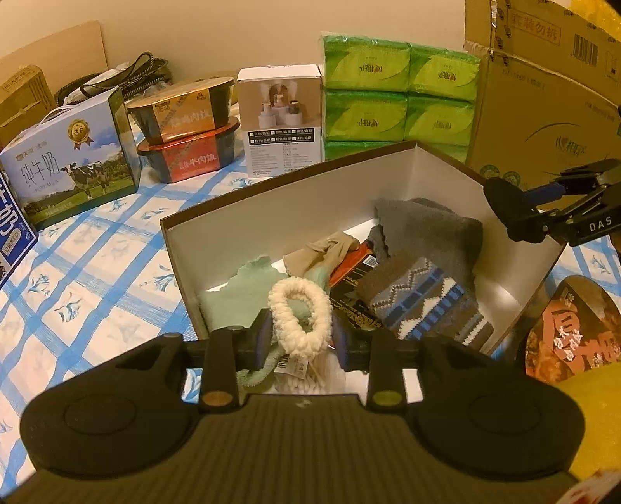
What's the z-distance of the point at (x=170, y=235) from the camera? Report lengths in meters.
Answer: 0.251
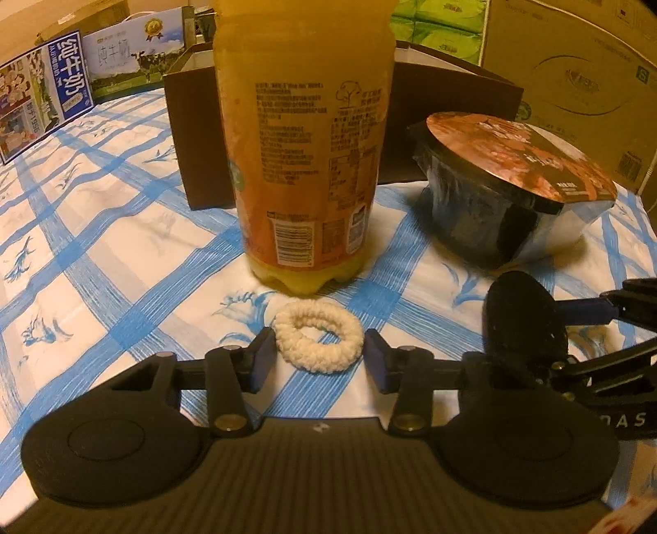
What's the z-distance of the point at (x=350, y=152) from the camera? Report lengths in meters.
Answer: 0.130
